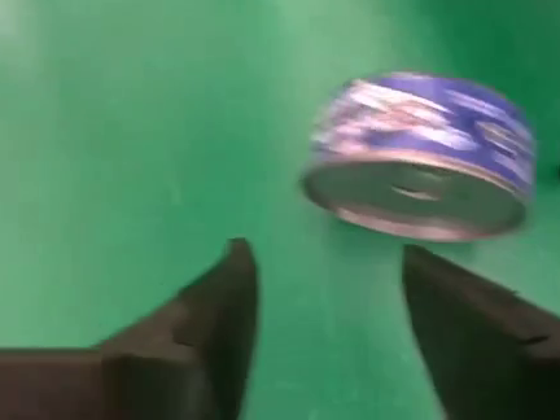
> What horizontal-and-vertical displacement aligns the gripper with the round blue-labelled seafood tin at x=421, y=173? Spell it out.
right by three centimetres, up by one centimetre
> How far forward, along the gripper's axis, is the round blue-labelled seafood tin from the tips of the jaws? Spell it out.
three centimetres
